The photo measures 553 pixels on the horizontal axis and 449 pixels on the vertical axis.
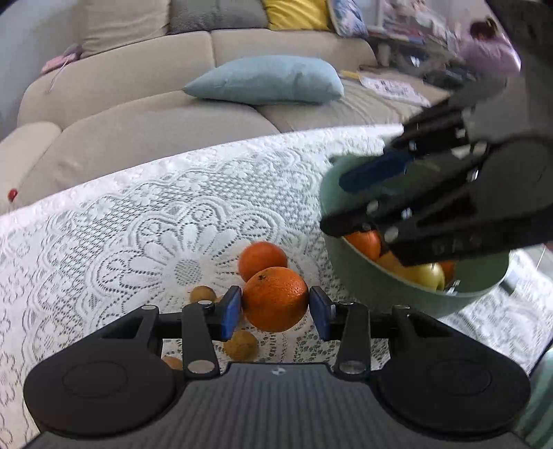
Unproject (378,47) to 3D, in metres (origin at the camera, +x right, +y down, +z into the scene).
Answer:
(0.653, -1.184, 1.264)

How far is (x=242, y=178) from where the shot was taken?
1.244 ft

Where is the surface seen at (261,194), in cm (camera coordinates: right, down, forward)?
(-2.3, -4.9, 35.0)

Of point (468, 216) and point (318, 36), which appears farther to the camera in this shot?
point (318, 36)

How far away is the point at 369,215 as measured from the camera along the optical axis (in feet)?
0.40

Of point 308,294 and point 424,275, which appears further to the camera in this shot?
point 424,275

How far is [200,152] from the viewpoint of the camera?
44.4 cm

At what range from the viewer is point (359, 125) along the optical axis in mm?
622

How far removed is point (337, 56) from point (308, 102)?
0.81m

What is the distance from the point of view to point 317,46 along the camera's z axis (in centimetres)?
109.4

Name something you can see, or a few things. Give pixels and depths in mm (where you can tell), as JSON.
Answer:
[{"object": "yellow apple", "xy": [426, 276], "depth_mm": 175}, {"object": "blue cushion", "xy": [266, 80], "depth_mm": 615}, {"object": "white lace tablecloth", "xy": [104, 242]}, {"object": "green bowl", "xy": [397, 289], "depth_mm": 152}]

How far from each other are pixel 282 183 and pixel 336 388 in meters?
0.34

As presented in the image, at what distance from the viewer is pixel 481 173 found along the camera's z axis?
7.7 centimetres

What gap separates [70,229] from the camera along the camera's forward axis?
28.8 cm

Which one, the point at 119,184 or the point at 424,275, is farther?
the point at 119,184

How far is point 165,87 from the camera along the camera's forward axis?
904 mm

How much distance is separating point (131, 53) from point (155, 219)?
100.8cm

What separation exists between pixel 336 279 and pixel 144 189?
306mm
